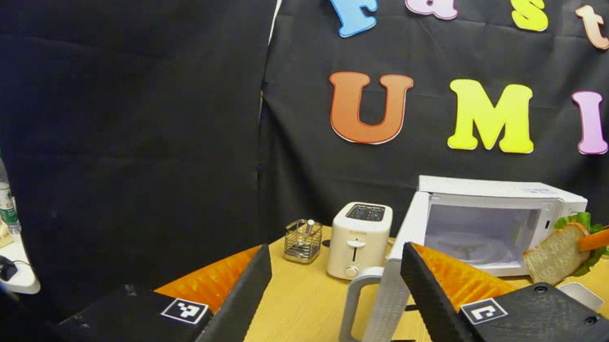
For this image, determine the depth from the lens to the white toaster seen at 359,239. 48.2 cm.
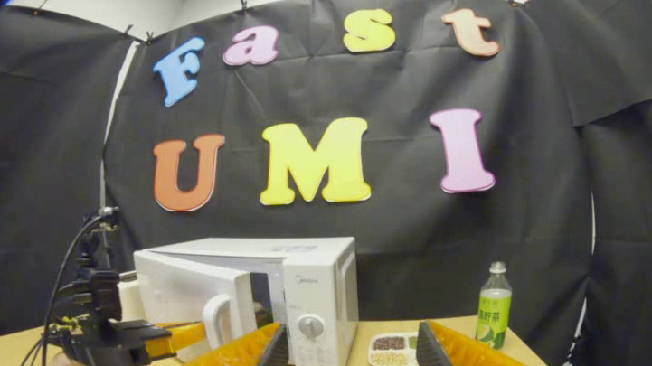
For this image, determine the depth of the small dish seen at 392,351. 46.9 cm.
